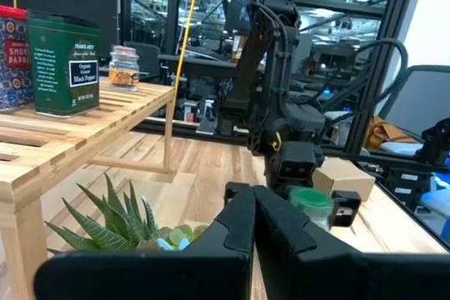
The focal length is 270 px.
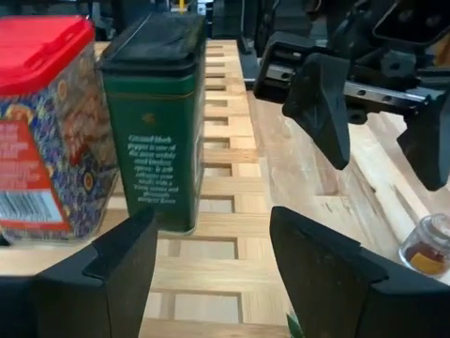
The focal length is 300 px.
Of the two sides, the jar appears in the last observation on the right.
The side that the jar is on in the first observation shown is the left.
